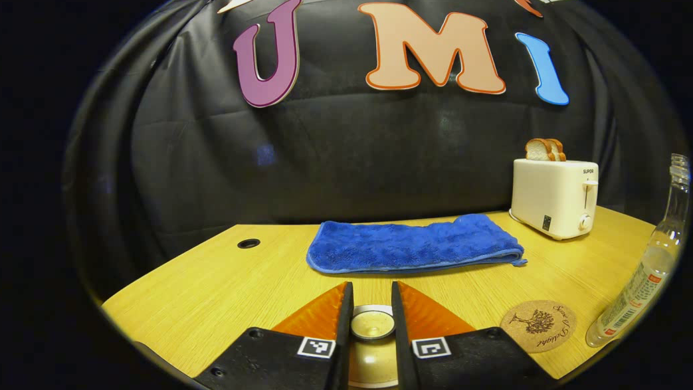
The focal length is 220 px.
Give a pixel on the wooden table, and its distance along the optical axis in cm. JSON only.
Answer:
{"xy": [214, 288], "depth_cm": 24.5}

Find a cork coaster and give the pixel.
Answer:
[538, 325]

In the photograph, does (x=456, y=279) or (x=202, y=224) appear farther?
(x=202, y=224)

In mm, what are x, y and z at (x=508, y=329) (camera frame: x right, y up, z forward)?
(146, -147, 116)

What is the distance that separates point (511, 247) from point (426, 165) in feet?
0.886

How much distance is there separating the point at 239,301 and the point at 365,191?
36.4 centimetres

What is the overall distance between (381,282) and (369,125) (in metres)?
0.341

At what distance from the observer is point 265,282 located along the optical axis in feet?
0.899

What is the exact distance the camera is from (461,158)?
0.415 meters

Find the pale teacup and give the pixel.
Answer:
[374, 367]

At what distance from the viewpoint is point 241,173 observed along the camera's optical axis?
51.6 cm

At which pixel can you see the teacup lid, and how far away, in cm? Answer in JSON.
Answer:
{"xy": [373, 324], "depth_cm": 10.7}

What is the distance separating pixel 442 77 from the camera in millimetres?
352

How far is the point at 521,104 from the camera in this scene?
339 mm

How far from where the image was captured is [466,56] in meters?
0.325

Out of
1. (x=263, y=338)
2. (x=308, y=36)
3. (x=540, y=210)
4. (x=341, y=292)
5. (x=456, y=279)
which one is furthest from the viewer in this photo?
(x=308, y=36)

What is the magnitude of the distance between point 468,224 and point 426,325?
0.309 m

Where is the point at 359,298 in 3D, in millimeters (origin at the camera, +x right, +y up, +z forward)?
(12, -141, 228)

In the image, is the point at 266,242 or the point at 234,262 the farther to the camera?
the point at 266,242

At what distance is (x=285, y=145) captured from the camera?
0.473 meters

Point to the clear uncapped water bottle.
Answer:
(646,275)

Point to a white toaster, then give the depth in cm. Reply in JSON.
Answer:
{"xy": [555, 204], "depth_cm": 23.2}

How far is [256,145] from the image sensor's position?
19.14 inches
